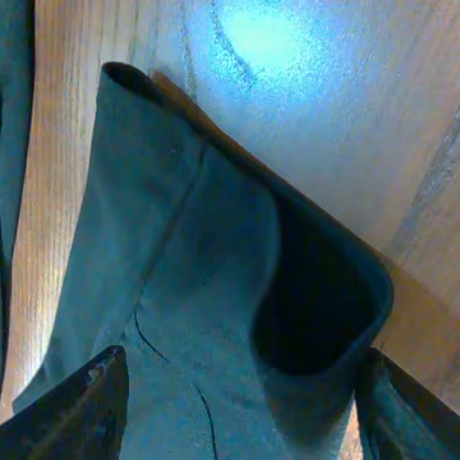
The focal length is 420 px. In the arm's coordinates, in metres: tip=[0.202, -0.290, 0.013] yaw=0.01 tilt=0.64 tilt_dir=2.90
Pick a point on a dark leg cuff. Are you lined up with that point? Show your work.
Dark leg cuff: pixel (222, 270)
Going straight down, the gripper lands at: (293, 336)
Error right in the picture: about -0.024 m
Error up in the picture: about 0.013 m
Picture right, in the arm's axes = (cos(yaw), sin(yaw)) = (cos(0.01), sin(0.01)) = (1.000, 0.010)
Picture up, in the arm's axes = (-sin(yaw), cos(yaw)) = (-0.010, 1.000)
Move = error right * picture right + error up * picture up = -0.024 * (1.000, 0.010) + 0.013 * (-0.010, 1.000) = (-0.024, 0.013) m
New position = tip + move = (0.202, -0.290) + (-0.024, 0.013) = (0.178, -0.277) m
Distance to move = sqrt((-0.024)^2 + 0.013^2) = 0.027 m
Lined up (within 0.02 m)? 0.027 >= 0.02, so no
